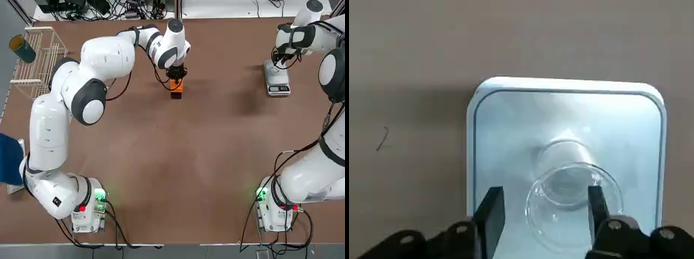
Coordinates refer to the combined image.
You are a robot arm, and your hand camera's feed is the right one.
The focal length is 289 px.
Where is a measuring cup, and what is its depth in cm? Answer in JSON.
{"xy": [573, 208], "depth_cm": 20.6}
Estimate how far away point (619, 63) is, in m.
0.238
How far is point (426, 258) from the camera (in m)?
0.097
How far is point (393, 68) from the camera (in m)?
0.225
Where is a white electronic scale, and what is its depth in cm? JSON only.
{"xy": [499, 118], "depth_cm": 20.0}
